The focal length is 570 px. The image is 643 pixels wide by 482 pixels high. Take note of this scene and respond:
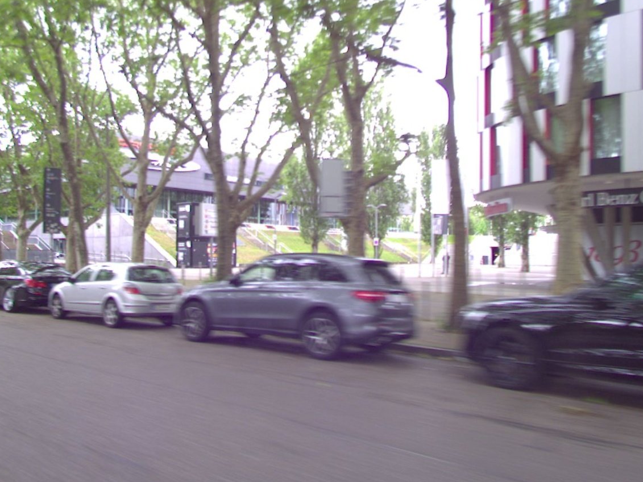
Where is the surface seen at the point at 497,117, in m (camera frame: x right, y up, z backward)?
(8.29, 5.68, -27.45)

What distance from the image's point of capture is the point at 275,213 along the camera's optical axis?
1778 inches

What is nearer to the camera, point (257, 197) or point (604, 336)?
point (604, 336)

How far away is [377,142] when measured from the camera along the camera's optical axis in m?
75.8

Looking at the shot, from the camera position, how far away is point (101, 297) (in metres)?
12.5

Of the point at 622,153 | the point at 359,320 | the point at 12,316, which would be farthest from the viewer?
the point at 622,153

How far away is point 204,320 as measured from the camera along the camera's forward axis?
33.2 ft

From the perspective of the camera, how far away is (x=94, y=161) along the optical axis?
3955 cm

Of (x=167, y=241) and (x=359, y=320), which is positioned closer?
(x=359, y=320)

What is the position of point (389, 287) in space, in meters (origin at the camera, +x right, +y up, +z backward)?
(1.02, -0.69, -8.75)

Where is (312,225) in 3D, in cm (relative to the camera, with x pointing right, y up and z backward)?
(-95, 131, -5186)

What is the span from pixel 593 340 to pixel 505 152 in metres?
21.9

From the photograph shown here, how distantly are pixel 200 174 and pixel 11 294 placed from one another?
207ft

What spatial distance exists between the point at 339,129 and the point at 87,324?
132ft

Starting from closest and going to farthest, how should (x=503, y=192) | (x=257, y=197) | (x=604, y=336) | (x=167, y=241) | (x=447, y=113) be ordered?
(x=604, y=336)
(x=447, y=113)
(x=257, y=197)
(x=503, y=192)
(x=167, y=241)

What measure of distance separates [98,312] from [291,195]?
1557 inches

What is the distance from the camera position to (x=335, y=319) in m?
8.61

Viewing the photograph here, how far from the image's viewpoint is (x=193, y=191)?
76383 millimetres

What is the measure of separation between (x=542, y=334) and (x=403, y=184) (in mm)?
14942

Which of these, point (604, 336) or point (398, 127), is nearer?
point (604, 336)

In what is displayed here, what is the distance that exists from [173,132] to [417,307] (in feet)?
116

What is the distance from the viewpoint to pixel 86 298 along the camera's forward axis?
12802 millimetres

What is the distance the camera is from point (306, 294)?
8.93 meters
